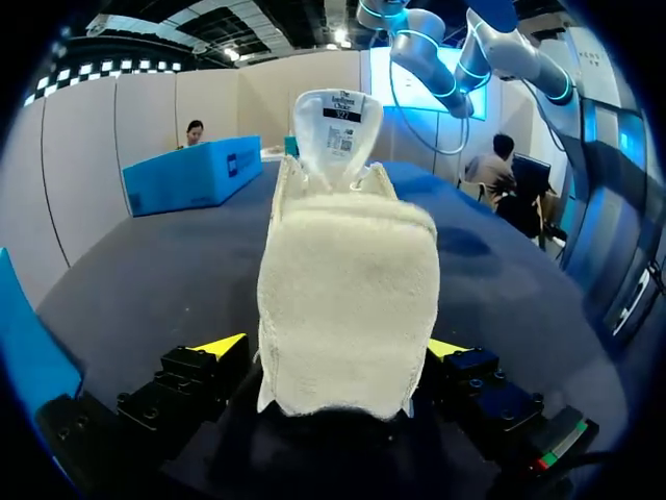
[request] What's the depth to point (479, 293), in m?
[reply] 0.195m
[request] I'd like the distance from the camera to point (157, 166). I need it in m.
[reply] 0.351m
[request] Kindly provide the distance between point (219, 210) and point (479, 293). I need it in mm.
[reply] 452mm
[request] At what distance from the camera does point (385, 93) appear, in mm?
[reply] 1566mm
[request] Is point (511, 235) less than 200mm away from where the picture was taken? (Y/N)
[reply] N
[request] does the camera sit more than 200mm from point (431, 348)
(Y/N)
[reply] N
